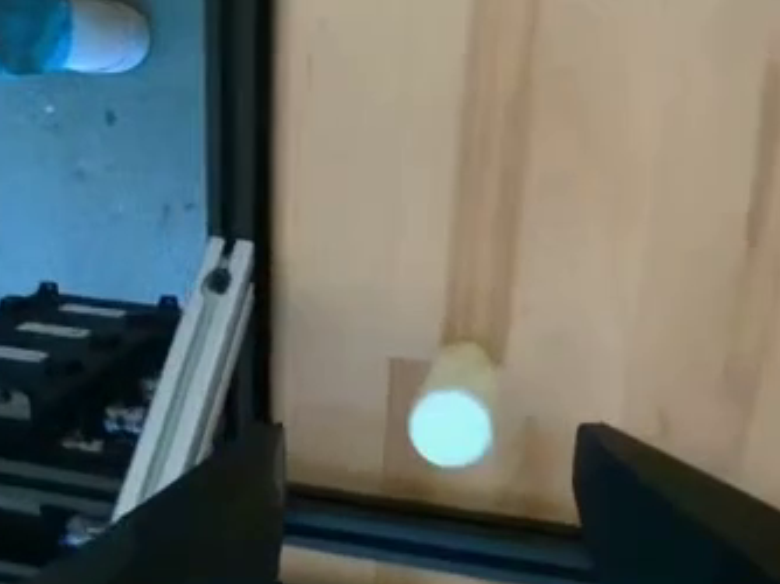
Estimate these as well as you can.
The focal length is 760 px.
Seen from the wrist camera, the black frame rail is offset from the fingertips by 6.3cm left.
The side of the gripper that the white-capped bottle is on is the right.
Measured along the approach axis, the fingertips are short of the black frame rail by 20.2cm.
